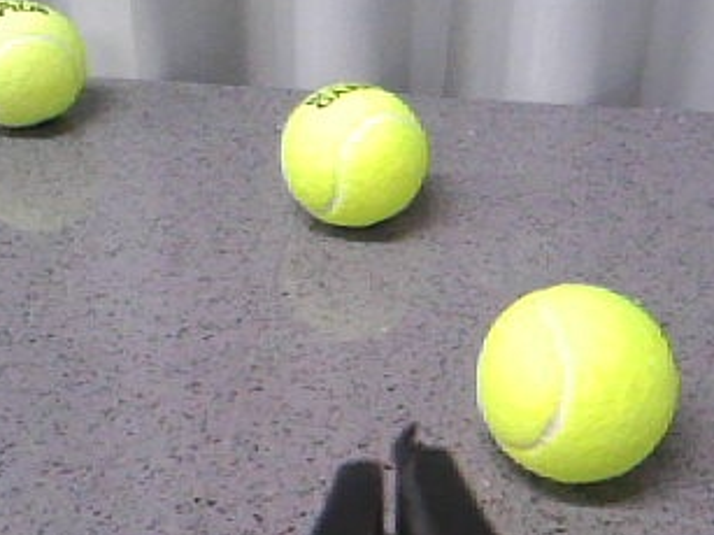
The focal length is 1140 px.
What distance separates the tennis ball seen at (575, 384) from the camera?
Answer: About 365 millimeters from the camera.
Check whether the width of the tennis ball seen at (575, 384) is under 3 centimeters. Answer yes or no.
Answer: No.
